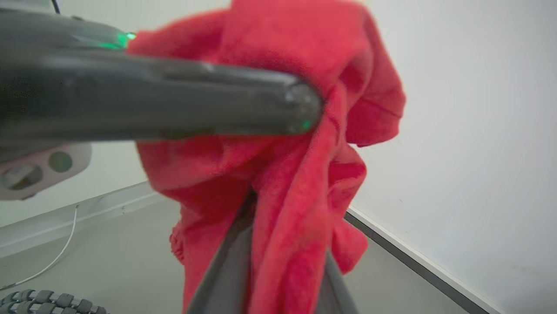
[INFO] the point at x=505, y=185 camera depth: 16 inches
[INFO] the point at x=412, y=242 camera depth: 25 inches
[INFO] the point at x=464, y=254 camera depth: 20 inches
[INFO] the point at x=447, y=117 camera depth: 18 inches
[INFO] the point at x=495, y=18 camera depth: 14 inches
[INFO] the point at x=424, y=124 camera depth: 20 inches
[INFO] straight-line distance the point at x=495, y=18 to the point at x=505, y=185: 13 inches
